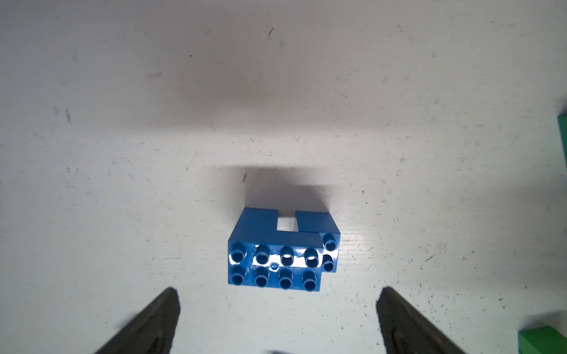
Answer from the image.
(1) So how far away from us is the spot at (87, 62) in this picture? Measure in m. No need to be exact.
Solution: About 0.17 m
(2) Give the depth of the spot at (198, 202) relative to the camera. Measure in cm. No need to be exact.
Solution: About 19 cm
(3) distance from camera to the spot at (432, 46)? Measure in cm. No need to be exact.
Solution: About 17 cm
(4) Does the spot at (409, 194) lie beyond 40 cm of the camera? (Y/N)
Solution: N
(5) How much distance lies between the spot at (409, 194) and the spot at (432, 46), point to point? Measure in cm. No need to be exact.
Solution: About 11 cm
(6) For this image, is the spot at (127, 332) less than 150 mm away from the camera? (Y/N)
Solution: Y
